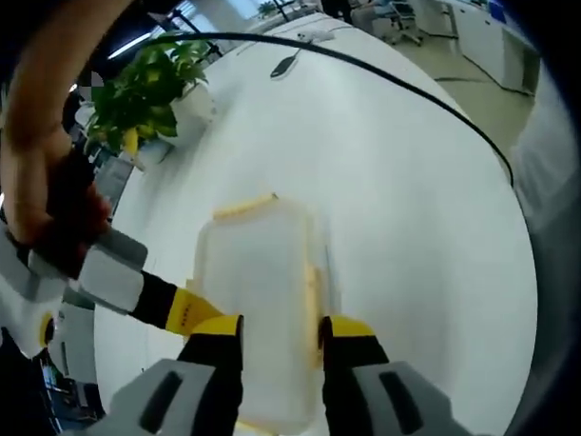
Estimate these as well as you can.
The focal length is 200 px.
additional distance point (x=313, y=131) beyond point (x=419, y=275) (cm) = 12.8
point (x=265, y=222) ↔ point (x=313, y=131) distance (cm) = 14.7
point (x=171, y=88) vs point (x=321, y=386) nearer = point (x=321, y=386)
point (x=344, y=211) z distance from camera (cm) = 20.0
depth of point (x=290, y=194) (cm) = 24.0
